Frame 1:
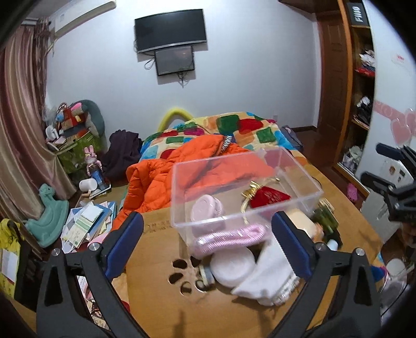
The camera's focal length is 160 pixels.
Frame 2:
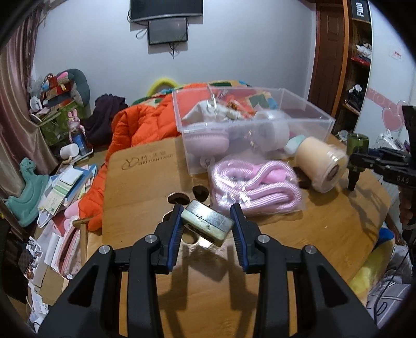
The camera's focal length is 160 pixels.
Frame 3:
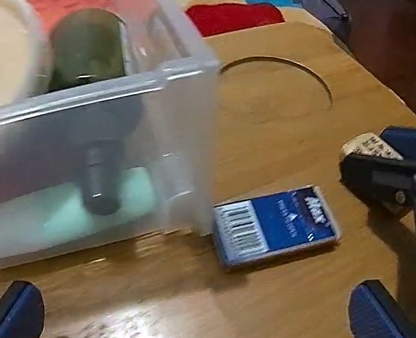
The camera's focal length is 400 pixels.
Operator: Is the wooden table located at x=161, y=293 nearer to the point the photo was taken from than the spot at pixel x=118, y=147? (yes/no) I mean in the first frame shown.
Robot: yes
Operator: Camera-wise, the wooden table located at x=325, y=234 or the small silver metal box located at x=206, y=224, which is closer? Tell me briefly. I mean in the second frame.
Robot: Closer: the small silver metal box
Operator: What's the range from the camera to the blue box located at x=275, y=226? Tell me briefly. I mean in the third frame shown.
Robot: 0.153 m.
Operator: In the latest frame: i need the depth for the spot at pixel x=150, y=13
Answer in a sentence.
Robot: I'd estimate 0.136 m.
